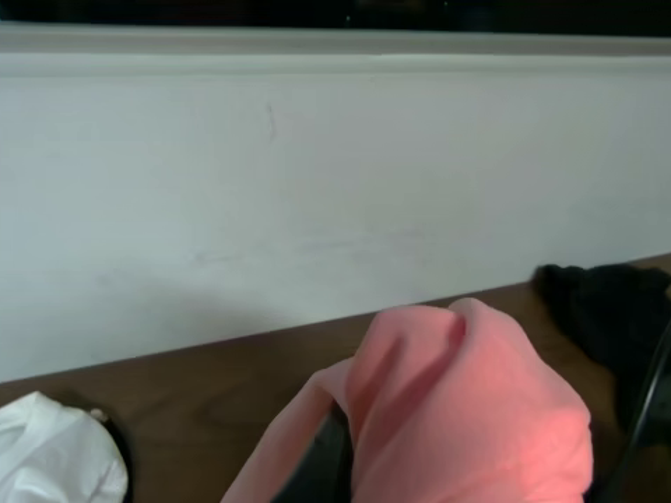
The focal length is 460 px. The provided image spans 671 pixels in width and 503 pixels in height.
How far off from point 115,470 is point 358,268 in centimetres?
34.6

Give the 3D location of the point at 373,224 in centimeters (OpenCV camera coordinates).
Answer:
(4.9, -3.4, 56.5)

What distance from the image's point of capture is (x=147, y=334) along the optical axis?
1.873ft

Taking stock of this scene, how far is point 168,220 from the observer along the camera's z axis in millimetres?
478

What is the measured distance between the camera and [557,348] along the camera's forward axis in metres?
0.65

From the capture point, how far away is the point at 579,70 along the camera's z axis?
511 millimetres

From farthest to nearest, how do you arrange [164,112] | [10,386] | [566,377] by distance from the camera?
1. [566,377]
2. [10,386]
3. [164,112]

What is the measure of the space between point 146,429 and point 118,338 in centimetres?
11.4

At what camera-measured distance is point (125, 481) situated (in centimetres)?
43.2

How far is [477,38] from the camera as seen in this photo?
49.1cm

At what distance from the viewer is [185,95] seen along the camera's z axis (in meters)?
0.40

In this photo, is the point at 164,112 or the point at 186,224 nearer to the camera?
the point at 164,112

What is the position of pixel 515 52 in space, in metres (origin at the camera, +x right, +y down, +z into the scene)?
(0.197, -0.219, 0.485)

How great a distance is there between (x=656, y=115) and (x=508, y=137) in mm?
241

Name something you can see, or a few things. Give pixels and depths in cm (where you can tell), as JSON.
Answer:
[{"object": "white wall", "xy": [333, 183], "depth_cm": 50.9}, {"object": "pink cloth", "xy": [471, 407]}]

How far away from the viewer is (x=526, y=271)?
732 mm

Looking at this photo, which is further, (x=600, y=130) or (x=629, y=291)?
(x=629, y=291)

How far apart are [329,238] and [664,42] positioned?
518mm
